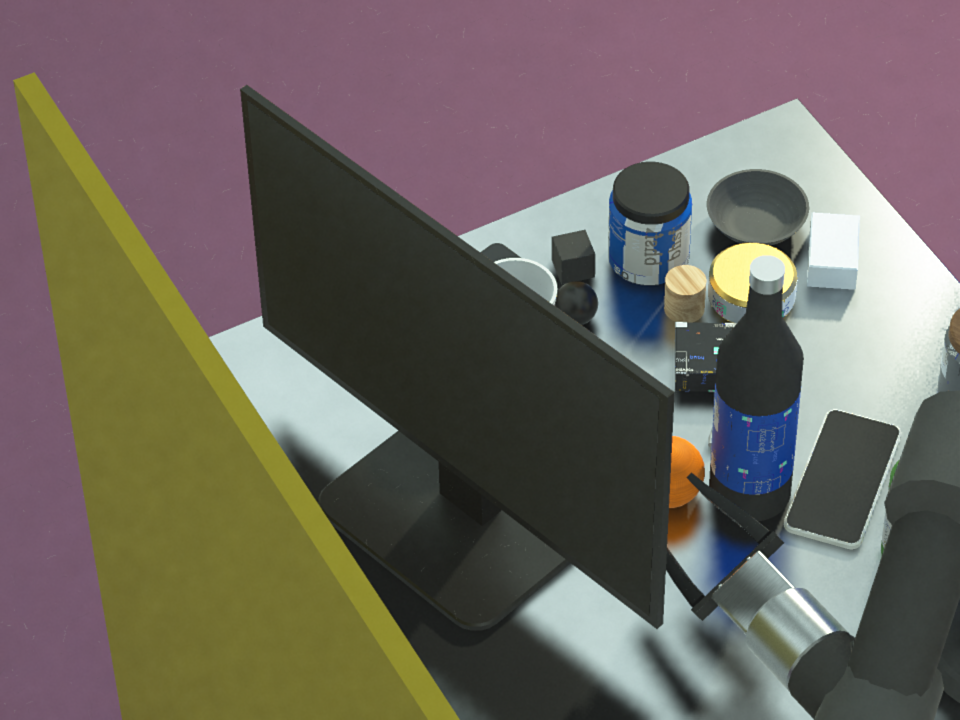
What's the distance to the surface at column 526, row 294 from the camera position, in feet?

8.6

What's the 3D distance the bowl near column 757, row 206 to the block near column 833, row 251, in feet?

0.4

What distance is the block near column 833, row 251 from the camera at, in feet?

10.2

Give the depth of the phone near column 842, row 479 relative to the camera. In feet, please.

9.7

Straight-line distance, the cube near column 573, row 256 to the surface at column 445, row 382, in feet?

1.2

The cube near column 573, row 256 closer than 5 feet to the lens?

No

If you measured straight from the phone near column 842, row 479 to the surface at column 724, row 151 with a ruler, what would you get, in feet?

1.5

